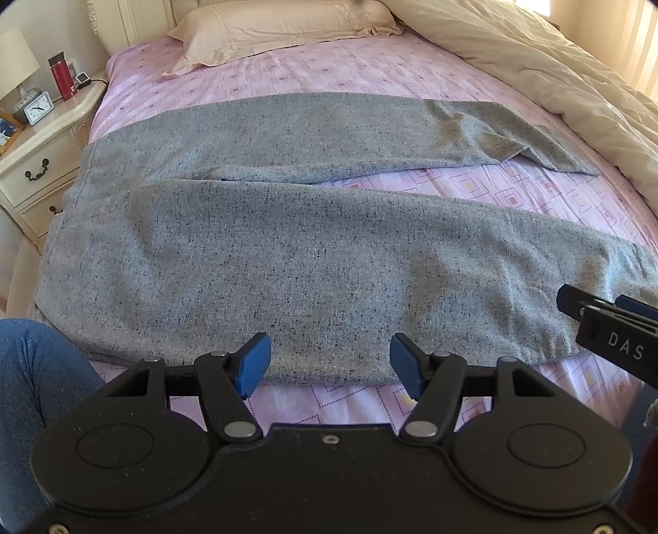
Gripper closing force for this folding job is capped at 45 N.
<question>Please report the distance between the lens and the pink patterned bed sheet at (370,70). Report lengths in cm.</question>
<answer>50.2 cm</answer>
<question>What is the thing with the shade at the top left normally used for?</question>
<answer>Lighting the room</answer>
<question>Okay, the surface at (476,139) versus the surface at (389,272): which one's closer to the camera?</question>
<answer>The surface at (389,272)</answer>
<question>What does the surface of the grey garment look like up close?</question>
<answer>It is grey with small dark flecks scattered all over it.</answer>
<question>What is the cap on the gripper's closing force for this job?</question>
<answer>45 N</answer>
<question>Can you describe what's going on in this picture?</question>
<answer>A black gripper with blue tips is in front of a bed where a pair of grey trousers is laid out on a pink sheet, with a nightstand and a pillow behind.</answer>
